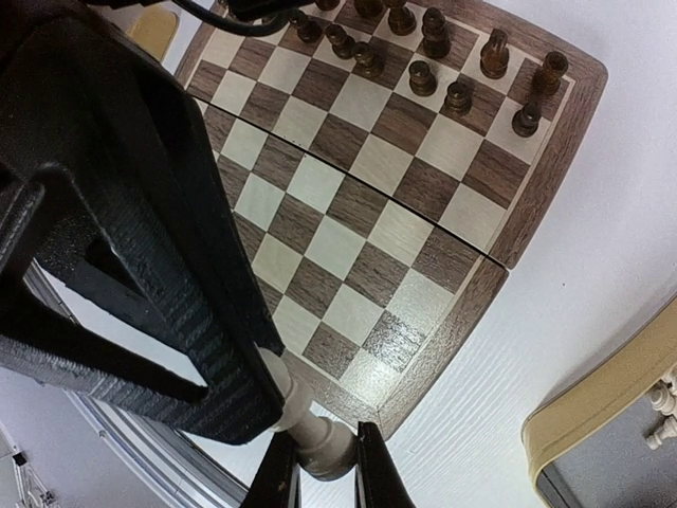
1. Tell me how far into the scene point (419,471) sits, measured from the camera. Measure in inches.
9.6 inches.
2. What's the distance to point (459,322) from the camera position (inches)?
8.0 inches.
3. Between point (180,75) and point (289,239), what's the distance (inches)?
6.6 inches.
